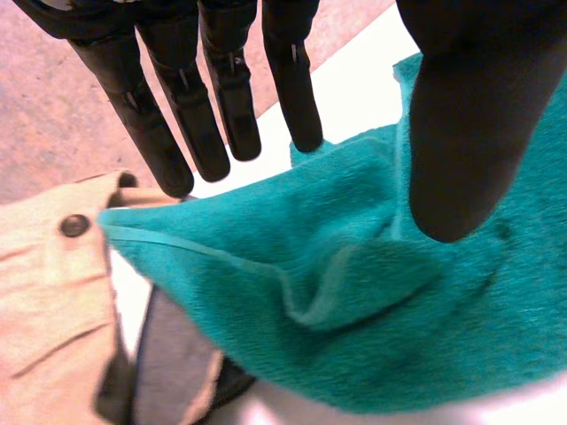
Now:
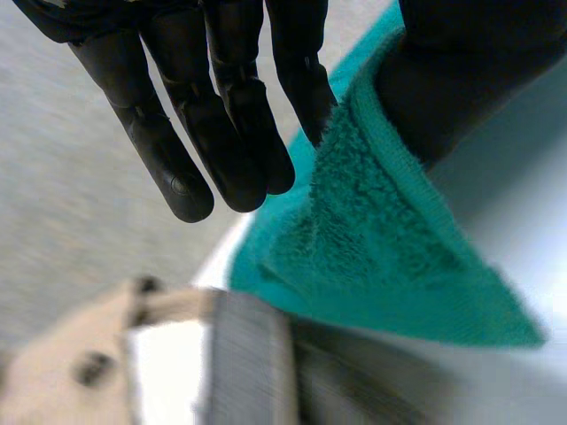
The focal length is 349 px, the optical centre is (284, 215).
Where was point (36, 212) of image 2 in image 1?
[11, 102]
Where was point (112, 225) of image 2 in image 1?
[87, 133]
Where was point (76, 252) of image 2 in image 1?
[46, 151]
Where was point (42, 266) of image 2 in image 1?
[8, 157]
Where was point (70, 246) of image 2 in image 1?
[40, 144]
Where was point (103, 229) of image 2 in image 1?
[76, 135]
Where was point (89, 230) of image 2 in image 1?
[62, 133]
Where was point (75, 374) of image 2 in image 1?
[56, 227]
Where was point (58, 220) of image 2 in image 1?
[32, 115]
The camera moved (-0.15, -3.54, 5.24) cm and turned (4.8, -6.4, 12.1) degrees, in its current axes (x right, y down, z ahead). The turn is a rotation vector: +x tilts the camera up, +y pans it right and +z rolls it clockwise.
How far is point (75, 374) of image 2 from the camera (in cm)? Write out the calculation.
Match in image 1: (56, 227)
Lens distortion: small
With the camera's turn undone = (56, 227) rotated by (-4.8, 6.4, -12.1) degrees = (116, 296)
Parallax in y = 296 − 374 = -78 px
Pixels from centre = 296 − 215 = 81 px
Depth = (focal length × move down − pixels from centre × move ahead) / parallax = (349 × (-3.54) − 81 × 5.24) / (-78) = (-1235.46 − 424.44) / (-78) = -1659.9 / (-78) = 21.3 cm
